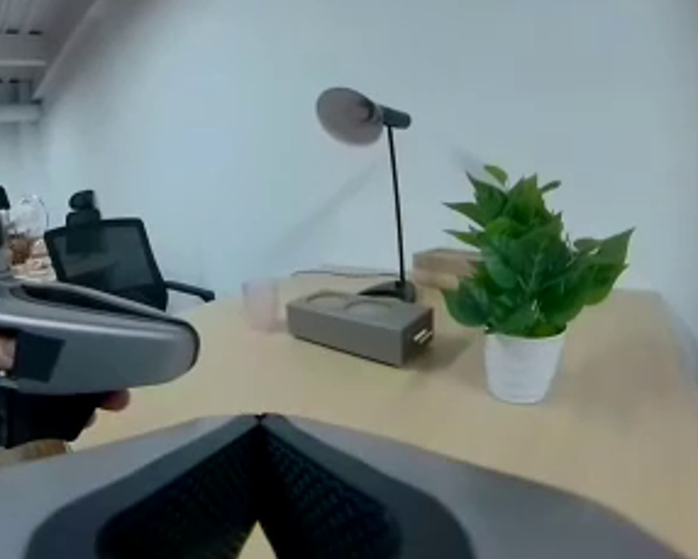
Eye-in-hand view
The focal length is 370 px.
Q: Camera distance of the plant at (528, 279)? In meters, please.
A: roughly 0.403 meters
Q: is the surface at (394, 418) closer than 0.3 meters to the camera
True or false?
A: false
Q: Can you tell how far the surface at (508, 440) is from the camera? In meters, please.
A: roughly 0.384 meters
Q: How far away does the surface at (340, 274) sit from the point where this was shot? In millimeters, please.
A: roughly 1139 millimeters
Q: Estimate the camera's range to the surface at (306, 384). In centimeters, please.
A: roughly 51.4 centimeters
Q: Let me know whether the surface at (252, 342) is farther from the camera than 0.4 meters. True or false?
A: true
